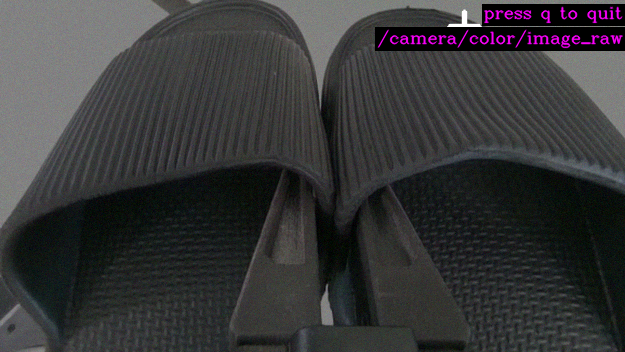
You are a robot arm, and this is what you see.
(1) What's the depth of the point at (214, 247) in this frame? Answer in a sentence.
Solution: That's 11 cm.
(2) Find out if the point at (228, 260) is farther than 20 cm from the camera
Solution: no
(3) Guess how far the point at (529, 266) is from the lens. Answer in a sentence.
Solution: It's about 10 cm away.
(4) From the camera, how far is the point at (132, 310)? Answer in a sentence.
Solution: The camera is 10 cm from the point at (132, 310).
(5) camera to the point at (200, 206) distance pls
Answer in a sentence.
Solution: It's about 11 cm away.
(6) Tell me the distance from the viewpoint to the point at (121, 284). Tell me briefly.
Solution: Approximately 10 cm.
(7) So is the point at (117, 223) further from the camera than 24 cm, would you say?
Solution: no
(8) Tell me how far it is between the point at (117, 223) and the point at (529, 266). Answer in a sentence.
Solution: It's about 12 cm.
